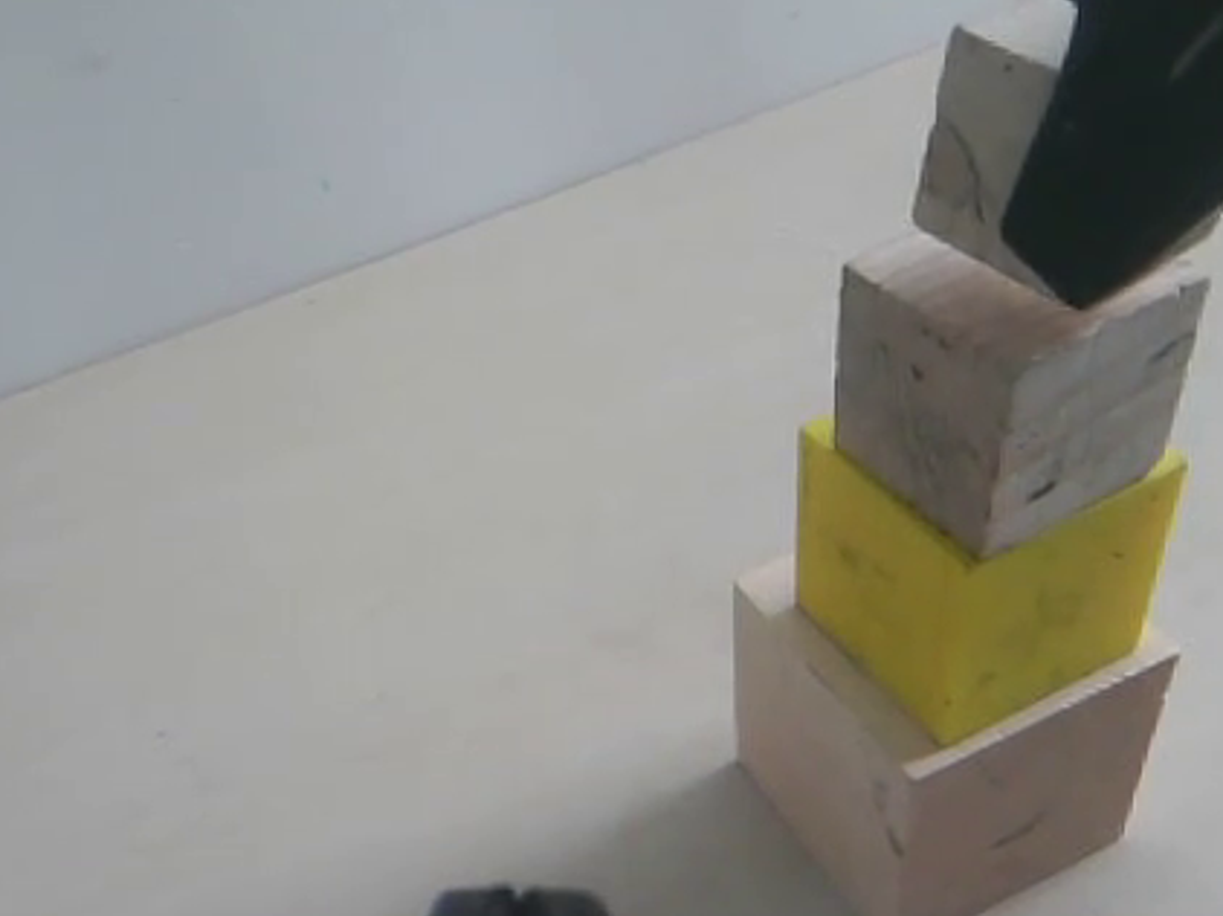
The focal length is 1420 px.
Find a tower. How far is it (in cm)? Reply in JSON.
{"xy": [957, 566], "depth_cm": 29.9}
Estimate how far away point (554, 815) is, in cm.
43.6
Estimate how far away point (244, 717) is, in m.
0.479
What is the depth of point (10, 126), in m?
0.555
